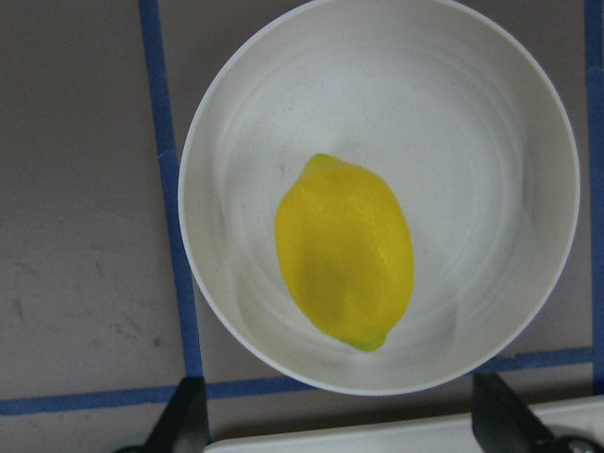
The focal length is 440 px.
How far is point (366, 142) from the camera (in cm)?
23.4
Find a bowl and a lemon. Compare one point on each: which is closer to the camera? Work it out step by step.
Bowl: pixel (416, 90), depth: about 23.1 cm
Lemon: pixel (343, 238), depth: about 18.3 cm
Comparison: 18.3 < 23.1
Closer: lemon
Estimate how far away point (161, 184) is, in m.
0.24
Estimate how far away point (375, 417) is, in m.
0.26
